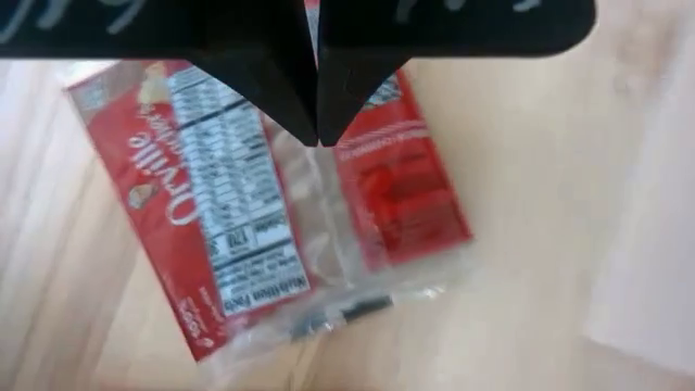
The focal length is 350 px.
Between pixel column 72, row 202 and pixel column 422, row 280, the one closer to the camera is pixel column 422, row 280.
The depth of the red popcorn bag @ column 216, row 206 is 14.6 cm.
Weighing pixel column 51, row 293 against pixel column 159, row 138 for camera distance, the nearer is pixel column 159, row 138.
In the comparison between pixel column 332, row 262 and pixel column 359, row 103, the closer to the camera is pixel column 359, row 103.
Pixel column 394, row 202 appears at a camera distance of 13.4 cm.
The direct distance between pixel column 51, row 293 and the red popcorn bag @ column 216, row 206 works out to 13.2 cm.
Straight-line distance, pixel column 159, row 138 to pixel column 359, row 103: 12.5 cm.
